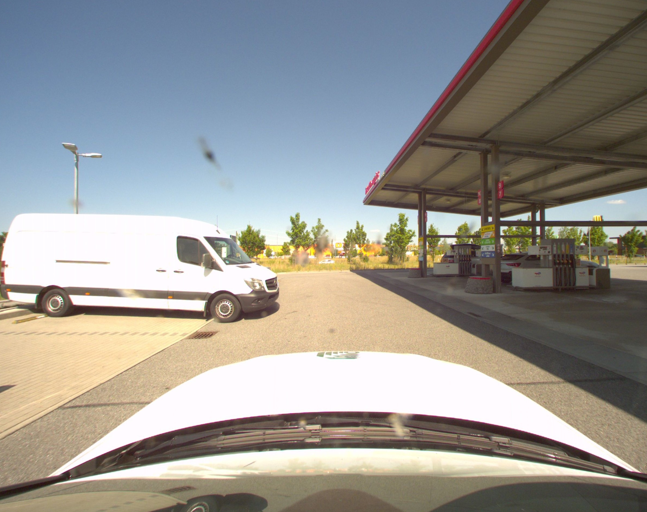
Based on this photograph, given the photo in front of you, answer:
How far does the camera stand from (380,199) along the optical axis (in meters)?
21.6

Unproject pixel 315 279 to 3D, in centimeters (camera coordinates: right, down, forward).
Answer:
(-49, 152, 1731)

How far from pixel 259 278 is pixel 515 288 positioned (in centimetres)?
978

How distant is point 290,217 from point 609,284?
26022 millimetres

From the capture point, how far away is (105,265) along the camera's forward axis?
6714 mm

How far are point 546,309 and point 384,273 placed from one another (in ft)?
45.7

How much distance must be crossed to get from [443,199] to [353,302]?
15201 mm

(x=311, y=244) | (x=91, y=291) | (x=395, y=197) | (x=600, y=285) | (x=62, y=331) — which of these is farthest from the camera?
(x=311, y=244)

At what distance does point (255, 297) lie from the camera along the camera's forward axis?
6.41 metres

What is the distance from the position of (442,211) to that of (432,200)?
2.81 meters

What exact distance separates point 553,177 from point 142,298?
730 inches

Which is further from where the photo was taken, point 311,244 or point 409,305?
point 311,244

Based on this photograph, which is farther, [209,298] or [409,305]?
[409,305]

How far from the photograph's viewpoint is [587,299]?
7789 mm

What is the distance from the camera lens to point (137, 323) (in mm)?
6357

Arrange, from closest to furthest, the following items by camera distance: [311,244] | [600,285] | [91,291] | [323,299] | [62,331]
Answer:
[62,331] → [91,291] → [323,299] → [600,285] → [311,244]

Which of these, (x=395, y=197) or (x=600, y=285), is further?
(x=395, y=197)

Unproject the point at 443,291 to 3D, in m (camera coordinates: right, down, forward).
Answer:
(4.89, 1.42, 10.44)

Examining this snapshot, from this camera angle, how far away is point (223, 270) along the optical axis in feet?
21.0

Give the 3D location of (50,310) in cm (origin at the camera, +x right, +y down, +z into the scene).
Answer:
(-680, 135, 689)

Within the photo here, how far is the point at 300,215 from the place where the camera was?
31190mm

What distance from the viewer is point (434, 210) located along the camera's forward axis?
22183 millimetres

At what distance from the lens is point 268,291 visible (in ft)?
22.4
